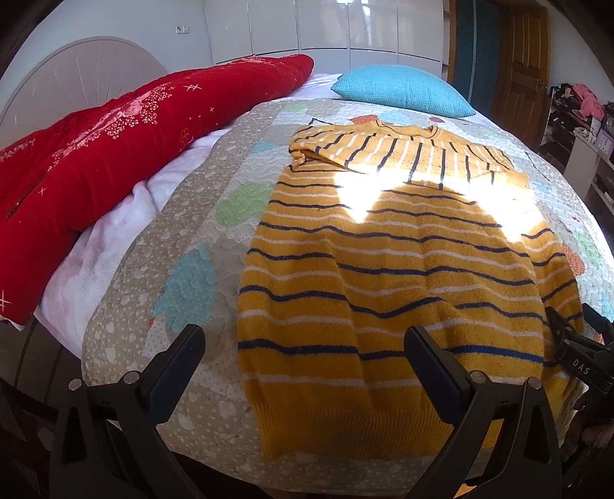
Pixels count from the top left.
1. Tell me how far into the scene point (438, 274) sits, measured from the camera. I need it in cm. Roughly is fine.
The camera is 17 cm from point (438, 274).
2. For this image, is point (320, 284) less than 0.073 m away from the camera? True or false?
False
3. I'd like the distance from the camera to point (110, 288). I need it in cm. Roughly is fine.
Looks like 19 cm.
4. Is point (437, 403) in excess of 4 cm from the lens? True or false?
True
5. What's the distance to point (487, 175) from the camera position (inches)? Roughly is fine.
It's about 9 in away.
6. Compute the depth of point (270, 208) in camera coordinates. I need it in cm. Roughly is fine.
25 cm, roughly.
